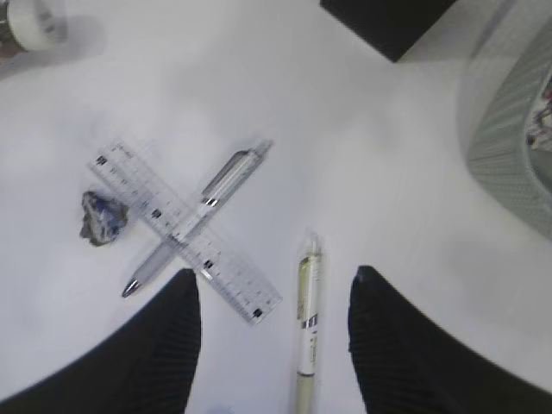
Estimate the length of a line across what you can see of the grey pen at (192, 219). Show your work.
Physical size ≈ 14.6 cm
Endpoints: (123, 296), (263, 141)
Apparent size = √((263 − 123)² + (296 − 141)²) = 209 px
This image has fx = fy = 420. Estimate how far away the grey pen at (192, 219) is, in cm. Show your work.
Depth = focal length × physical size / apparent size = 420 × 14.6 / 209 = 29.3 cm
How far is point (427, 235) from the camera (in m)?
0.310
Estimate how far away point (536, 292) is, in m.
0.311
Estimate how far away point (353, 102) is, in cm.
31.3
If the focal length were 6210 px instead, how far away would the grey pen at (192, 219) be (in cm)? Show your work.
Depth = focal length × physical size / apparent size = 6210 × 14.6 / 209 = 433.8 cm
